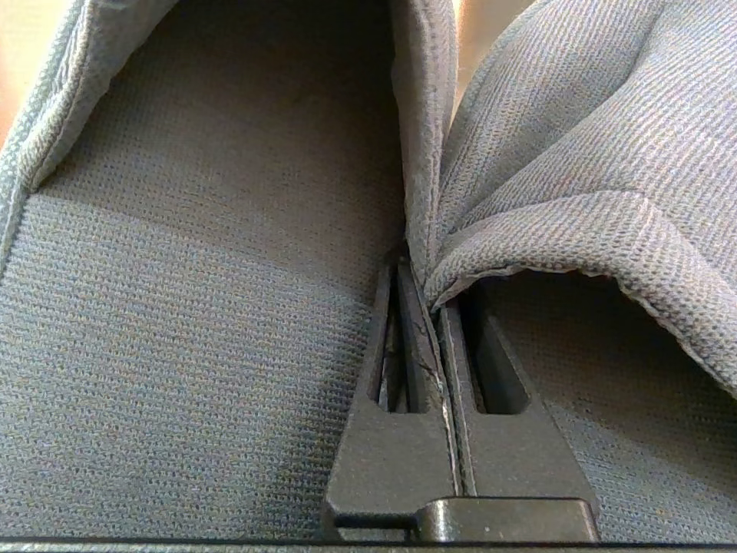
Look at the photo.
- sensor-to-spot at pixel [298, 107] distance (m): 0.157
- depth reading for the spot at pixel [287, 114] (m): 0.156
- camera depth of the spot at pixel [322, 141] (m): 0.158
- lens-to-spot at pixel [285, 120] distance (m): 0.156
